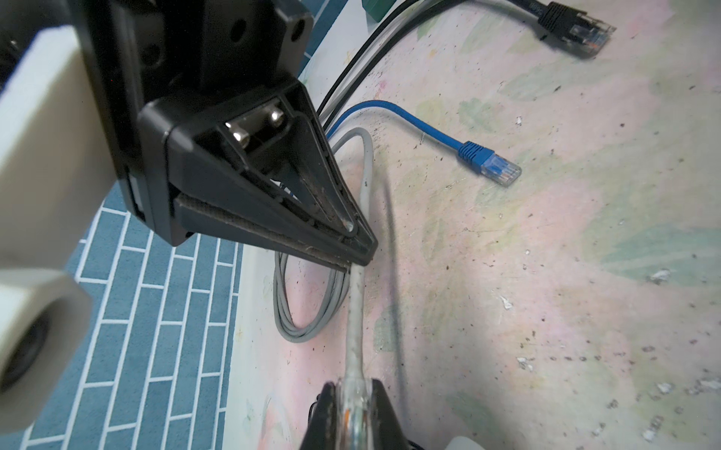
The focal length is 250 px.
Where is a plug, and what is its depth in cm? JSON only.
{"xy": [481, 158], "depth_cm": 17.2}
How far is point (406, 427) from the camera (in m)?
0.190
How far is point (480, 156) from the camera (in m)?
0.174
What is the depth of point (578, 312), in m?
0.130
